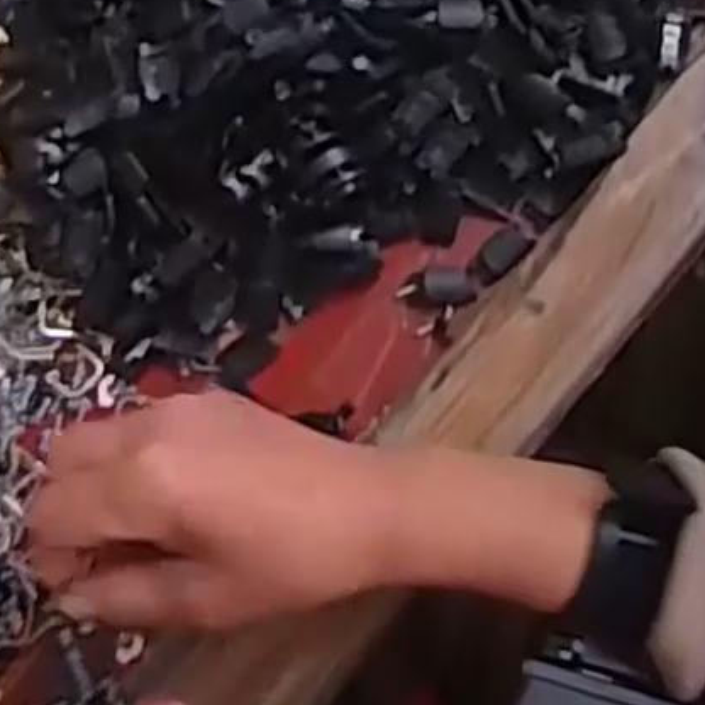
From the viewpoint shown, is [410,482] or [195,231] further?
[195,231]

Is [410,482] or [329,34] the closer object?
[410,482]

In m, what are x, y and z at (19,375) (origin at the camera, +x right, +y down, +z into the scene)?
(-0.128, 0.008, 0.419)

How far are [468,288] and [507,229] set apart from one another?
0.091 feet

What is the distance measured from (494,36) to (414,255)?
0.282 feet

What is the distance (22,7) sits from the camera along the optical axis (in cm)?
40.8

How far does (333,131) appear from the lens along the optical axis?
0.39m

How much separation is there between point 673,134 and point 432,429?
13.7cm

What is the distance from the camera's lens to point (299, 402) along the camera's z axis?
40.5cm

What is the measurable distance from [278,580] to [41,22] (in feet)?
0.77

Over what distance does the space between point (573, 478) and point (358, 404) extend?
10.1 centimetres

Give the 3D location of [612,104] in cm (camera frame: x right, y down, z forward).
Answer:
(9.5, -9.1, 39.1)

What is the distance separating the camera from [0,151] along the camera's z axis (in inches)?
15.89

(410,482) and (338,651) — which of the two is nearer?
(410,482)

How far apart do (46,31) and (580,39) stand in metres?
0.20

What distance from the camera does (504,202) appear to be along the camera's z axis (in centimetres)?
40.6

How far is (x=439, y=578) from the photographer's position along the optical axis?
0.32 m

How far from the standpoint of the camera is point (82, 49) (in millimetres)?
396

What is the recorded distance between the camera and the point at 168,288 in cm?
40.5

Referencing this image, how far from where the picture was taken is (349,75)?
385 mm

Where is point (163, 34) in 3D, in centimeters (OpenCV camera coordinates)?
(-7.1, -11.8, 39.4)
